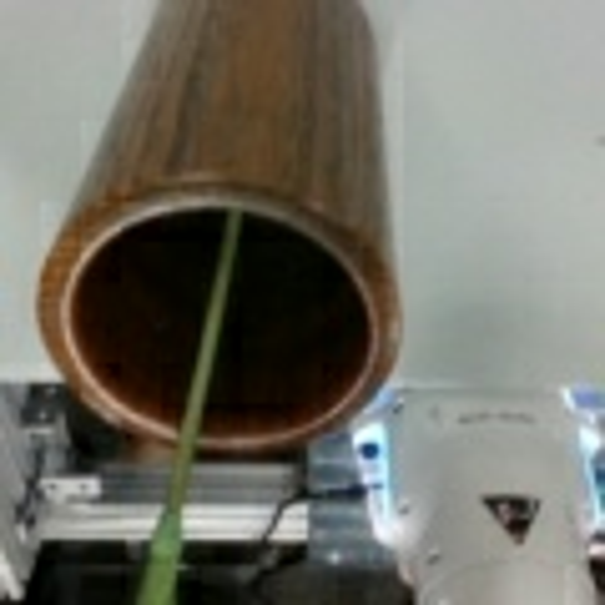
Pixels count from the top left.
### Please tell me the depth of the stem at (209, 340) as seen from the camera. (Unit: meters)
0.22 m

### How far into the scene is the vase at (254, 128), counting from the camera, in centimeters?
18 cm

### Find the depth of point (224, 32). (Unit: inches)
8 in

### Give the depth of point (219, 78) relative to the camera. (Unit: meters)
0.19 m

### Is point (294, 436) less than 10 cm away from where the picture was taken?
no

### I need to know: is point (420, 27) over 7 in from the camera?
yes

